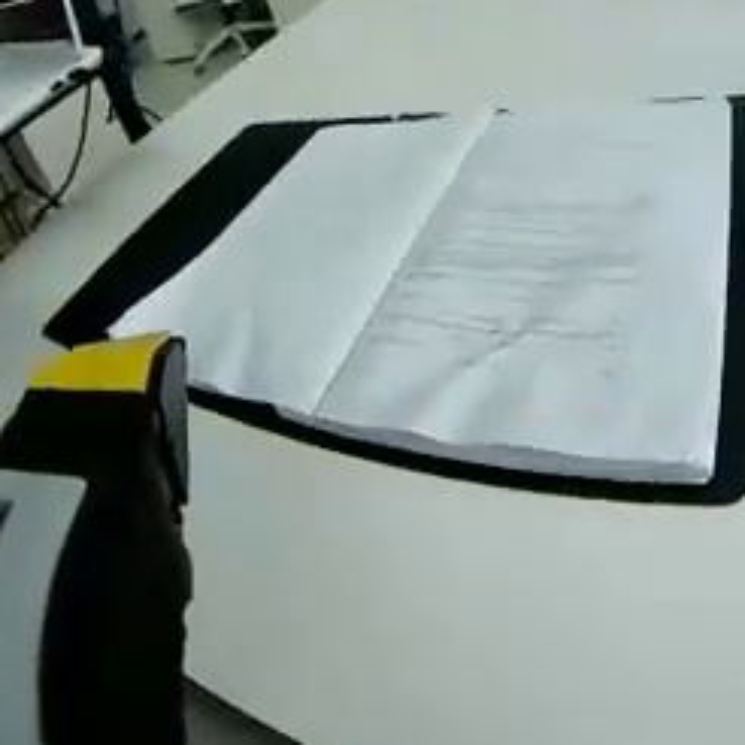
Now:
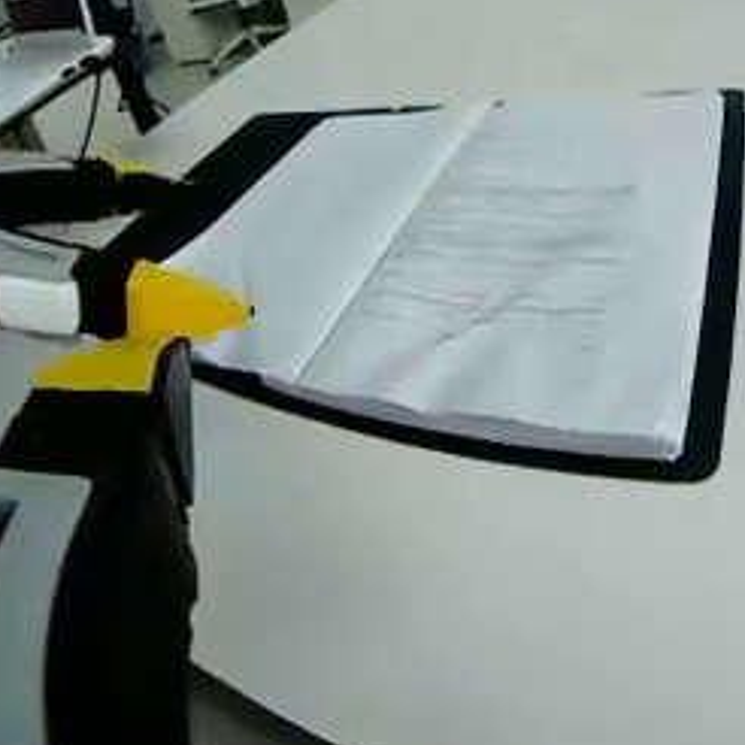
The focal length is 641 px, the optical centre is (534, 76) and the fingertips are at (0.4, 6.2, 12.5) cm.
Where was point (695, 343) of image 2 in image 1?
[718, 365]
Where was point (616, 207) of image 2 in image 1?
[630, 223]
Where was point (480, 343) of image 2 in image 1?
[500, 369]
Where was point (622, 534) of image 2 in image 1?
[653, 559]
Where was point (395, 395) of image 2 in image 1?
[417, 425]
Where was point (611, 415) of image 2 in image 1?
[638, 440]
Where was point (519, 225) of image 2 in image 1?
[532, 243]
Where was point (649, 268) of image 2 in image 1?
[667, 286]
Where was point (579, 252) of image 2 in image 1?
[596, 272]
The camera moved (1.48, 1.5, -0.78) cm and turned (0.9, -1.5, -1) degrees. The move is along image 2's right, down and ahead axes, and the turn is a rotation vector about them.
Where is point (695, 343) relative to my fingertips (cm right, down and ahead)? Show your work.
In image 1: (718, 365)
Lens distortion: too large to triangulate
Estimated depth ≈ 25.5 cm
Right of the camera ≈ 7.0 cm
Down from the camera ≈ 11.6 cm
Offset = (right, down, depth) - fingertips = (7.0, 11.6, 25.5) - (0.4, 6.2, 12.5) = (6.6, 5.4, 13.0) cm
Between the fingers? no
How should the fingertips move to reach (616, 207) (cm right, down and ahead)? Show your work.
In image 1: (630, 223)
Lens distortion: small
Without the rotation = (630, 223) rotated by (-0.9, 1.5, 1) degrees = (645, 236)
Shift in x = 645 - 616 = 29 px
Pixels from centre = 645 - 534 = 111 px
Depth = (focal length * move right - pixels from centre * move ahead) / shift = (641 * 1.48 - 111 * (-0.78)) / 29 = (948.68 - (-86.58)) / 29 = 1035.26 / 29 = 35.7 cm
Right of the camera ≈ 4.7 cm
Down from the camera ≈ 7.5 cm
Offset = (right, down, depth) - fingertips = (4.7, 7.5, 35.7) - (0.4, 6.2, 12.5) = (4.3, 1.3, 23.2) cm
Between the fingers? no
